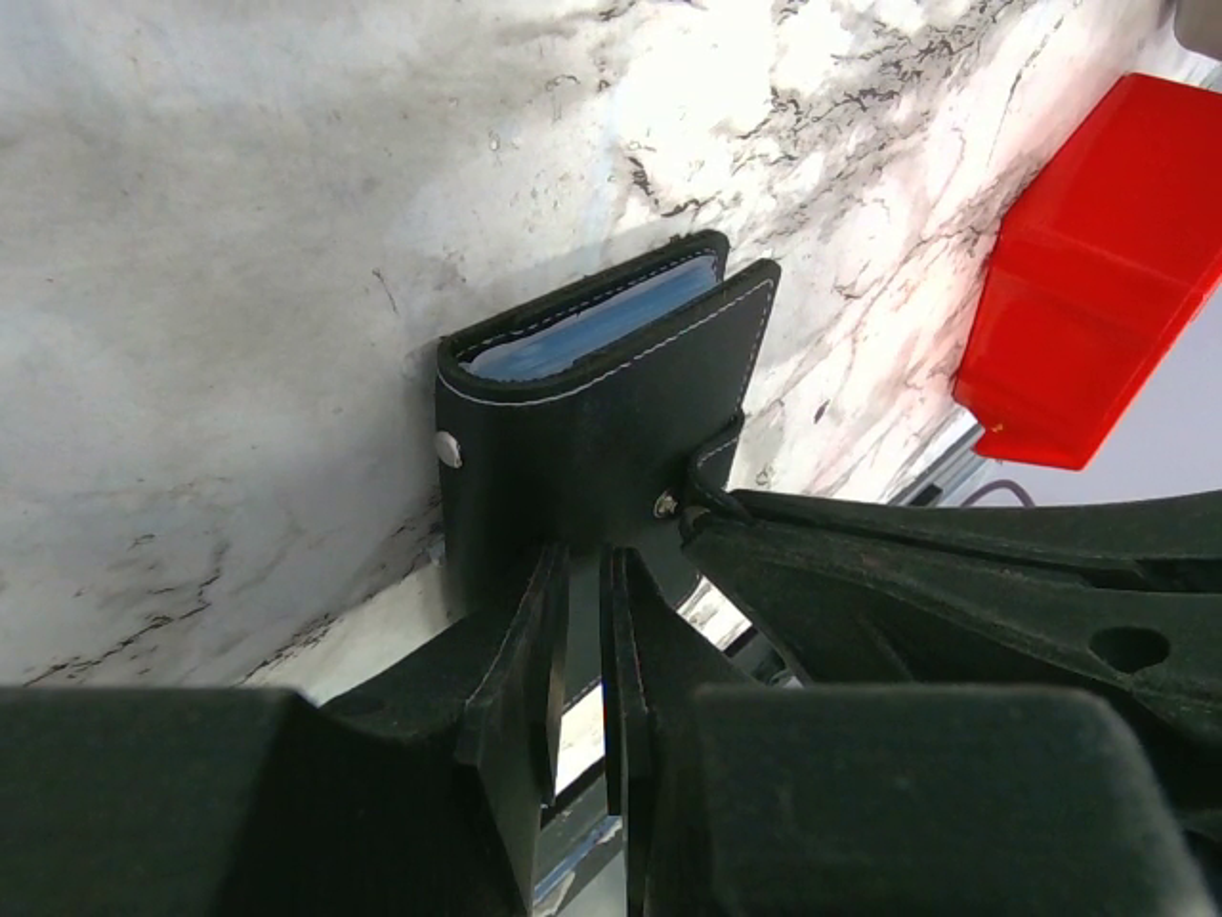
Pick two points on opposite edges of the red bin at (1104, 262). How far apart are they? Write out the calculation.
Actual size ≈ 8.1 cm
Edge pixels: (1010, 209), (1178, 331)
Apparent size = sqrt((1178 - 1010)^2 + (331 - 209)^2) = 208 px
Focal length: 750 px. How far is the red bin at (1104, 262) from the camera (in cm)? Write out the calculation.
Depth = focal length * actual size / apparent size = 750 * 8.1 / 208 = 29.2 cm
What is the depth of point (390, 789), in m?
0.05
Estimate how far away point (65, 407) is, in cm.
8.1
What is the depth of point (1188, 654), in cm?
10.2
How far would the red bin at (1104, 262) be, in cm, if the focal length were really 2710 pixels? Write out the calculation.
Depth = focal length * actual size / apparent size = 2710 * 8.1 / 208 = 105.5 cm
